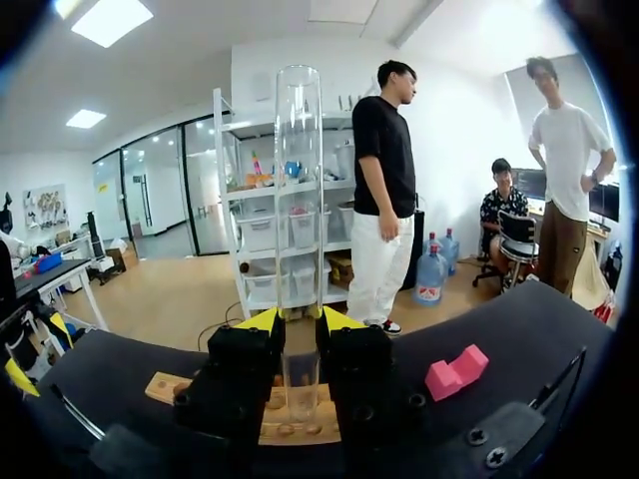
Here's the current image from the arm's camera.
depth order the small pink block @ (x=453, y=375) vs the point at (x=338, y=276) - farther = the point at (x=338, y=276)
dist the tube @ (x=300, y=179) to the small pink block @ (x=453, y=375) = 0.27 meters
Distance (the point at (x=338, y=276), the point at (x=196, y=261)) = 2.30 meters
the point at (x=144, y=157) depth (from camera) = 2.97 meters
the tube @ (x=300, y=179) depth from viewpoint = 0.08 meters
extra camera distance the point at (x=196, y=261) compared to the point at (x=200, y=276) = 0.48 meters
